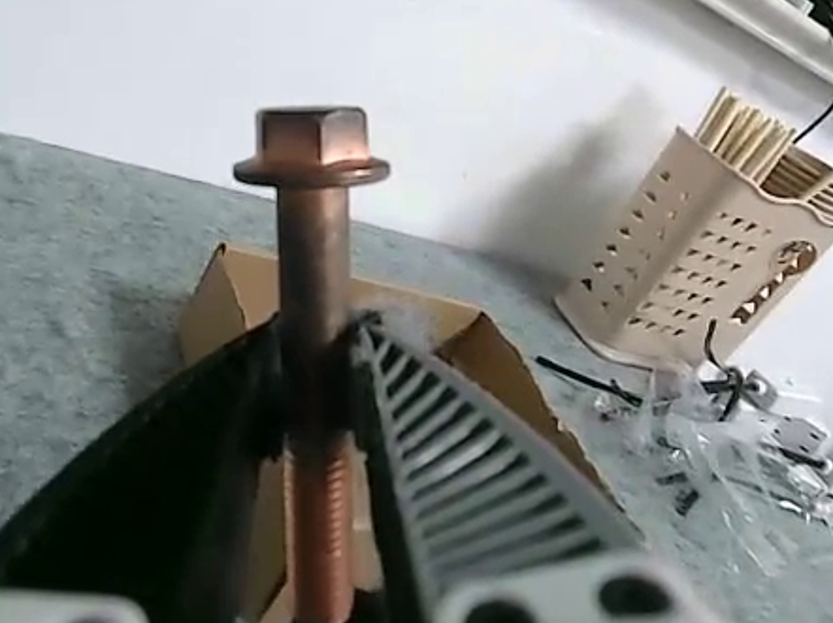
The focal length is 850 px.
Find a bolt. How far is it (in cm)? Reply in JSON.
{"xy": [313, 238], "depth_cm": 10.9}
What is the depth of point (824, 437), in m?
0.595
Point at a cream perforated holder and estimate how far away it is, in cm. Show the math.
Pixel: (709, 249)
Endpoints: (617, 358), (790, 145)
Span in pixels = sqrt((790 - 617)^2 + (358 - 145)^2) = 274 px
Physical span ≈ 19.1 cm
Distance from the camera = focal length * physical span / span in pixels = 850 * 19.1 / 274 = 59.3 cm
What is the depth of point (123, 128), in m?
0.485
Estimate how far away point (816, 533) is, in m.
0.520
